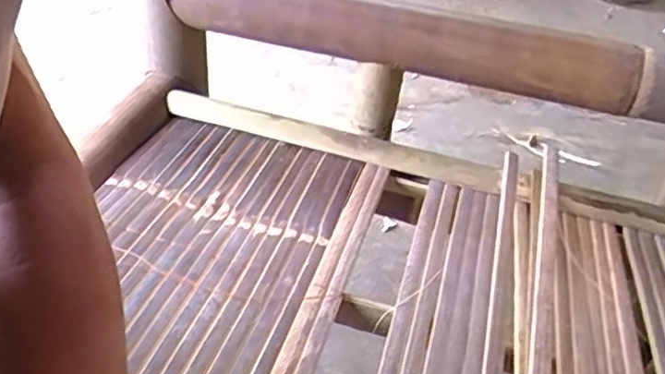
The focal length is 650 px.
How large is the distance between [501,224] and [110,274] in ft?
1.460

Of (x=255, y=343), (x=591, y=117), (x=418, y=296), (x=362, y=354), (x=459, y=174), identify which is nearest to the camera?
(x=255, y=343)

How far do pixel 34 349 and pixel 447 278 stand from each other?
0.398 meters

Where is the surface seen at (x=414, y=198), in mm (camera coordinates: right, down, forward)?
(92, 13, 742)

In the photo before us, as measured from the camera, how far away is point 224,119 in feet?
2.573

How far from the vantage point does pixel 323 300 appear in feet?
1.787

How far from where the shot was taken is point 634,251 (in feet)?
2.084

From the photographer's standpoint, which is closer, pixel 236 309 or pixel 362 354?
pixel 236 309

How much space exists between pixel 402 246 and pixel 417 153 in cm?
35.1

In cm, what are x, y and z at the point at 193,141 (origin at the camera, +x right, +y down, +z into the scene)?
(-16.0, -5.2, 74.2)

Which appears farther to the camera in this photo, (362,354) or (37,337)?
(362,354)

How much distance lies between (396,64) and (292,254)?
28.1 cm

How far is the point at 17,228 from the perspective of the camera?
0.291 m

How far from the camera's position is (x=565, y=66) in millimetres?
653

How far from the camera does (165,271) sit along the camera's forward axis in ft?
1.819

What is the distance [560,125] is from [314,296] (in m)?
0.824

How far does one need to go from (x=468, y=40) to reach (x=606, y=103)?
0.485ft

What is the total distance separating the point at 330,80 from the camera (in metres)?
1.498

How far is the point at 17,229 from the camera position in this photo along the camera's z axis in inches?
11.43

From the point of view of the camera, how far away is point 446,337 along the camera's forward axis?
0.529 m

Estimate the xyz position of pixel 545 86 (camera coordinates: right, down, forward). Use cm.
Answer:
(21.2, -10.0, 66.6)

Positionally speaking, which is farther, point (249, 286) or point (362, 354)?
point (362, 354)

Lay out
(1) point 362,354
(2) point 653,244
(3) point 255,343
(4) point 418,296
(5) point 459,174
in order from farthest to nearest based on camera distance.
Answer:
(1) point 362,354
(5) point 459,174
(2) point 653,244
(4) point 418,296
(3) point 255,343
